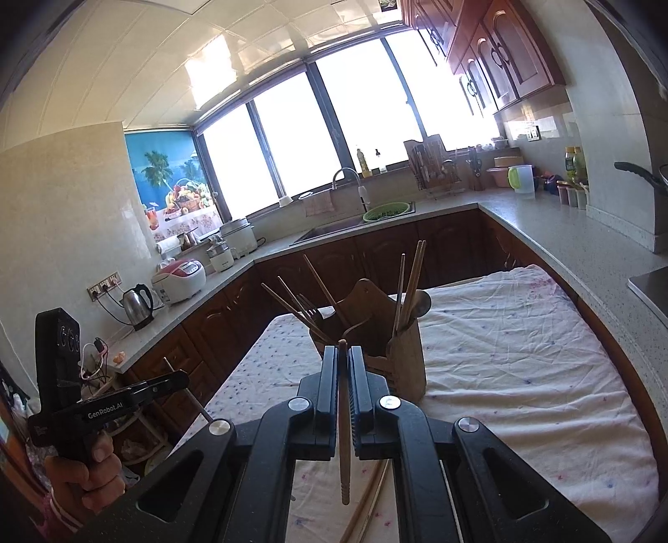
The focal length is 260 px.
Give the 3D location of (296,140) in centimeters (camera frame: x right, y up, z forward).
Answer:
(-36.9, 126.2, 193.9)

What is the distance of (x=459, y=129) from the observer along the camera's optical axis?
1535 mm

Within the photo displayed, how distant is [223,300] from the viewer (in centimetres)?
136.7

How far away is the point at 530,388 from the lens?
270 millimetres

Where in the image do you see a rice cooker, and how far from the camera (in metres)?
[180, 280], 1.192 metres

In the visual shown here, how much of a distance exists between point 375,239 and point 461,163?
0.790 metres

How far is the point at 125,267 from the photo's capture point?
1.224 meters

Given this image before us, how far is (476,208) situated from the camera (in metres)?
1.145

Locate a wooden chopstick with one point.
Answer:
(343, 439)

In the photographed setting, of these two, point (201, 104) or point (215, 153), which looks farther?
point (215, 153)

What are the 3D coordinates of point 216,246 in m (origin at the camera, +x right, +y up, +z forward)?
(-0.855, 0.283, 1.637)

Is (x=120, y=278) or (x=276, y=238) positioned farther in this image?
(x=276, y=238)

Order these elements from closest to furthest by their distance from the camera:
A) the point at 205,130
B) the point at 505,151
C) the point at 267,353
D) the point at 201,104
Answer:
the point at 267,353
the point at 505,151
the point at 201,104
the point at 205,130

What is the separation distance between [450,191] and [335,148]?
0.993 metres

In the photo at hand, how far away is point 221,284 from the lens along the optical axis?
1.371 m

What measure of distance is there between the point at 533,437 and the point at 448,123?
2053 mm

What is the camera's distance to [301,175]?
2074 millimetres

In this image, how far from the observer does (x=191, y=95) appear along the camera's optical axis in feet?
4.694

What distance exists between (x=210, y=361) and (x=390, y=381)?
3.865 ft
